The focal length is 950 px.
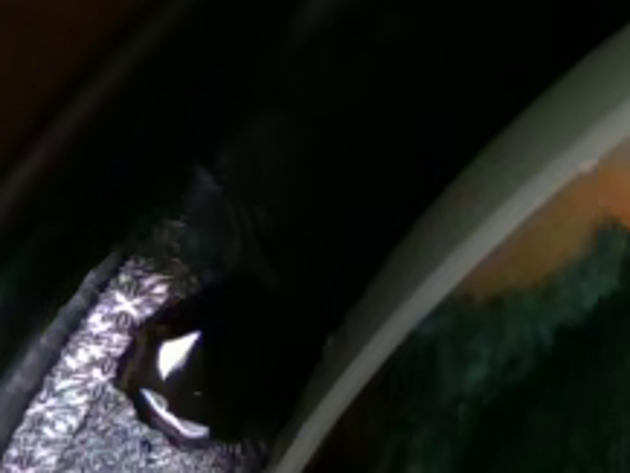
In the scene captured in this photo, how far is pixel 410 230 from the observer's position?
0.275ft

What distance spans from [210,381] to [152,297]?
10 millimetres

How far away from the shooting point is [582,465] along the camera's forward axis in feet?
0.270

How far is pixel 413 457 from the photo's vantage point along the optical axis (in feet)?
0.272

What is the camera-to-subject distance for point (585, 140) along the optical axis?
0.254 feet

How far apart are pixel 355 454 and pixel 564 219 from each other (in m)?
0.028

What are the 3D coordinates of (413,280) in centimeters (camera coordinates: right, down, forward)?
(0.9, 0.4, 8.0)

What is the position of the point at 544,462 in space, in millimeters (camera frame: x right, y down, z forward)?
(20, 19, 83)

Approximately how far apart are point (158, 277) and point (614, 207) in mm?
41

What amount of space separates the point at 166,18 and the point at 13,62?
0.039 feet

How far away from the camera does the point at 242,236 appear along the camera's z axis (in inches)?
3.25

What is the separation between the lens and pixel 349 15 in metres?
0.073

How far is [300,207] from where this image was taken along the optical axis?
8.2cm

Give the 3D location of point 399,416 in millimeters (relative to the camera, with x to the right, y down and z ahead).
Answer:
(8, 15, 84)

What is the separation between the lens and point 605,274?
84 mm

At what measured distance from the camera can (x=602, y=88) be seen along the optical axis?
0.252 feet
